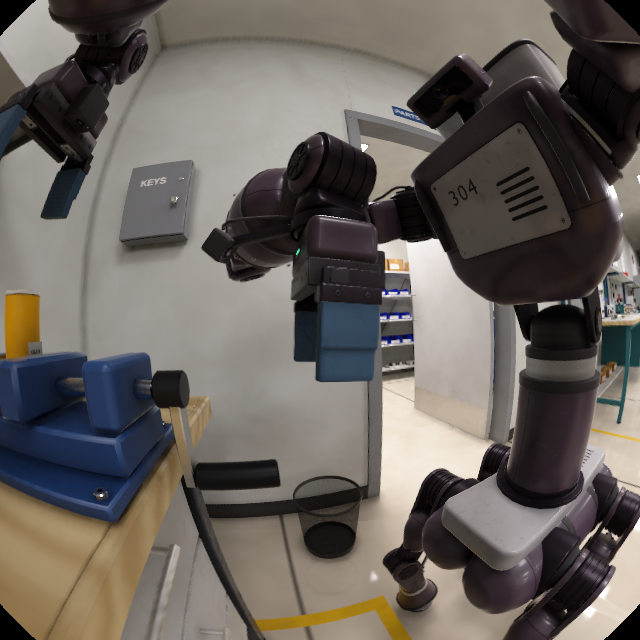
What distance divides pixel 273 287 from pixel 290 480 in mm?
874

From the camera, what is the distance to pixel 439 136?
1.298 m

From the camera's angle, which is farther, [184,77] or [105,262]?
[184,77]

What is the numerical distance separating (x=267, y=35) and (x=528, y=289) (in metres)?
2.234

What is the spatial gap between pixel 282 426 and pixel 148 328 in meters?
0.702

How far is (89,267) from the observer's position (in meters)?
0.830

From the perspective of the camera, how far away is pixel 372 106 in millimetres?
1197

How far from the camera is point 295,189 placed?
212 millimetres

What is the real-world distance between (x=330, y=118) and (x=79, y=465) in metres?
1.604

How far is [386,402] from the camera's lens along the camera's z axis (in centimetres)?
274.7

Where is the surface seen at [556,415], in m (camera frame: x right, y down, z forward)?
(0.356, 0.144, 0.252)

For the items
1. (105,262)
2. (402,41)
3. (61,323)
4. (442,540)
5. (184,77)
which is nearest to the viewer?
(442,540)

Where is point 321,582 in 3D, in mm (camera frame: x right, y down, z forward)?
(5, 932, 575)

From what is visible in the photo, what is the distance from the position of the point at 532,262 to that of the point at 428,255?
2.072m

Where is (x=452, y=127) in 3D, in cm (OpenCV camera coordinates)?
(28.3, -41.1, 39.1)

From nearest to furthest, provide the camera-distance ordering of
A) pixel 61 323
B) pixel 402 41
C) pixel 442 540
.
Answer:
1. pixel 442 540
2. pixel 61 323
3. pixel 402 41

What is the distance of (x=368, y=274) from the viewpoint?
16.4 cm

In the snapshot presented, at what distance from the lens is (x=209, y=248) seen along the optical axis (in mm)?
205

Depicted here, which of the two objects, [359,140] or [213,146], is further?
[359,140]

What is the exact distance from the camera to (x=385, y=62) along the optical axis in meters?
1.264

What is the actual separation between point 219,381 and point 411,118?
1898 mm

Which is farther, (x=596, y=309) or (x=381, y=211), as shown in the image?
(x=381, y=211)

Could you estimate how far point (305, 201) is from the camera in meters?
0.200
